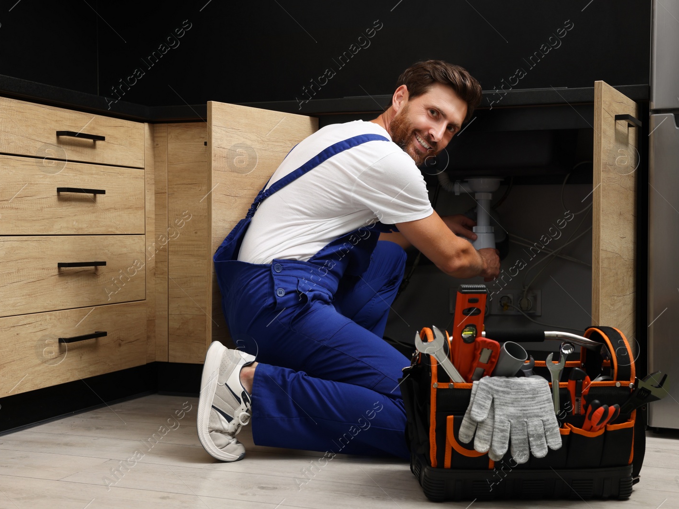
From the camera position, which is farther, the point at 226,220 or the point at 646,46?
the point at 646,46

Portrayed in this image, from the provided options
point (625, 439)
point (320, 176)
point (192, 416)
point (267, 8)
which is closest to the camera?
point (625, 439)

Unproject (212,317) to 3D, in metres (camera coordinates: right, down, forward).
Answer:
(-0.29, 0.14, 1.55)

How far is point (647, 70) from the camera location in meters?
1.97

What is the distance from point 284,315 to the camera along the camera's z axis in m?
1.38

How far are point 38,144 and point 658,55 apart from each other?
142 cm

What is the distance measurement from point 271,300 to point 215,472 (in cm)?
34

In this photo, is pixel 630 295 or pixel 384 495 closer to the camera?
pixel 384 495

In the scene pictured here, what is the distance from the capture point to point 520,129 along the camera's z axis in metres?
1.63

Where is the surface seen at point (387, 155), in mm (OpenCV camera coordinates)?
(98, -202, 1396)

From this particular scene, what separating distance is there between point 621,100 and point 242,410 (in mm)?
1036

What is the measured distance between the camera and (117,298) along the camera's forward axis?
182cm

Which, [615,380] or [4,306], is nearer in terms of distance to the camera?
[615,380]

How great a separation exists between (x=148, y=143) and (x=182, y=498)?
108cm

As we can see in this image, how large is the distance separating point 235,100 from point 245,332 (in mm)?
1201

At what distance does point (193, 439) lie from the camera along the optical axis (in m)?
1.51

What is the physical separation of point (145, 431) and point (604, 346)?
101 centimetres

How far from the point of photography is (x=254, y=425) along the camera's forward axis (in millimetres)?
1332

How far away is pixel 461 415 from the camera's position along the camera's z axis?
3.54ft

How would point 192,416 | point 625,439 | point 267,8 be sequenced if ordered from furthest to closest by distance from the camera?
point 267,8 > point 192,416 > point 625,439

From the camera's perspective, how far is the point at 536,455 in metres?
1.04

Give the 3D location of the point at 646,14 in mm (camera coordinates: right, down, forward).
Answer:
(880, -688, 1970)

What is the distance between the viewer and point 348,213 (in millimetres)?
1485
